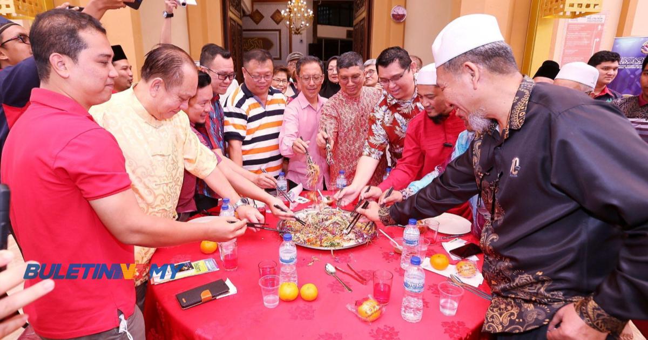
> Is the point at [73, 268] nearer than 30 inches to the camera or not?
no
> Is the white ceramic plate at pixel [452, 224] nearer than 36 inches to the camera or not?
no
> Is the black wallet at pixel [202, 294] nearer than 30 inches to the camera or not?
no
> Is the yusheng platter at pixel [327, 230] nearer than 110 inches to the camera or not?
yes
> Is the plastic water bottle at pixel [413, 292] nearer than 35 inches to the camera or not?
no
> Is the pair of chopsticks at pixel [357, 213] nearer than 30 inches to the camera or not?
no
